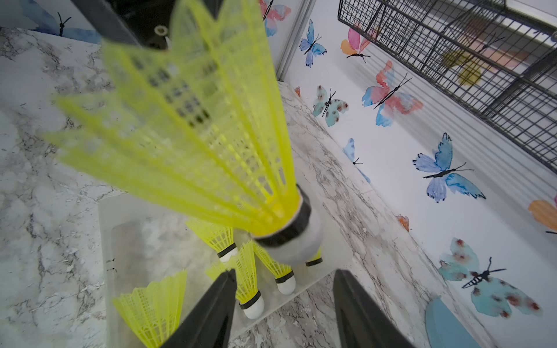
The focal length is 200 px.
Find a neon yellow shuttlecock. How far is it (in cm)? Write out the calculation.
Position in the image: (242, 262)
Edge pixels: (230, 259), (263, 310)
Span in pixels = √((263 − 230)² + (310 − 259)²) = 61 px
Physical span ≈ 6.9 cm
Depth = focal length × physical span / span in pixels = 200 × 6.9 / 61 = 22.6 cm
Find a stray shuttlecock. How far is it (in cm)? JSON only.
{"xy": [217, 235], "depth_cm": 24.2}
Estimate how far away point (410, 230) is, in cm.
48.6
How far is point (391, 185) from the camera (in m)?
0.51
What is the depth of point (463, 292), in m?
0.42
